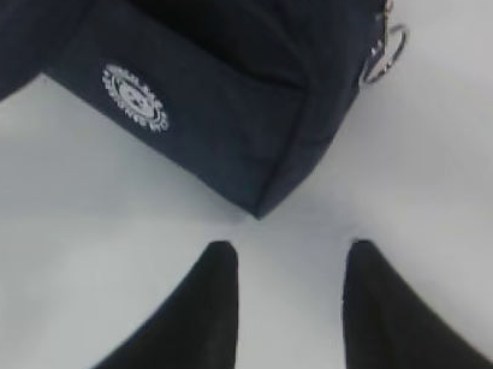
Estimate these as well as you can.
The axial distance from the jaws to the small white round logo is 13.5 cm.
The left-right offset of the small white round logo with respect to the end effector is 6.5 cm to the left.
